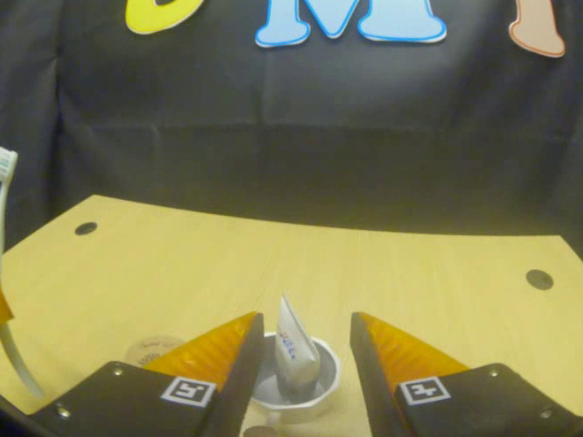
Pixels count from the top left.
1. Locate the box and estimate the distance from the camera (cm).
I don't see any box in this image.
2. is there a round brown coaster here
yes
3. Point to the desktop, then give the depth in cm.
(448, 305), 30.8 cm
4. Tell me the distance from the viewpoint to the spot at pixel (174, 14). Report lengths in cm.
Approximately 45.5 cm.
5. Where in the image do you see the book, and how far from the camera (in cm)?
I don't see the book anywhere in the frame.
